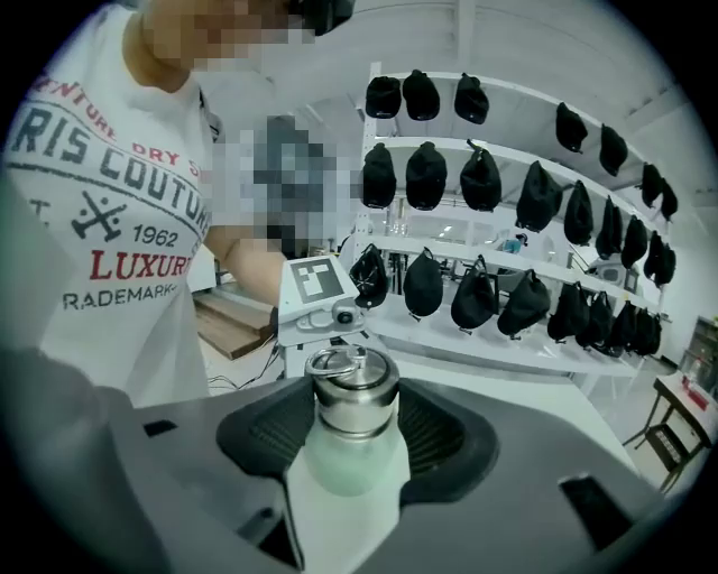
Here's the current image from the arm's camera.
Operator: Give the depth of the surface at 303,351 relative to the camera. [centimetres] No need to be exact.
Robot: 17 cm
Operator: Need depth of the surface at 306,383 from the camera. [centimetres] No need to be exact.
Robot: 9 cm
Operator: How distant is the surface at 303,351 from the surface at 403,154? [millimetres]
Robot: 781 mm
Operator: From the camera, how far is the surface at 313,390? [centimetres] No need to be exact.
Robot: 9 cm
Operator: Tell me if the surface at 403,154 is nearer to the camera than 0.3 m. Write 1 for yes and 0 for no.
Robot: 0
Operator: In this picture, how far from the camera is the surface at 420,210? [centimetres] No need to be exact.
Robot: 58 cm
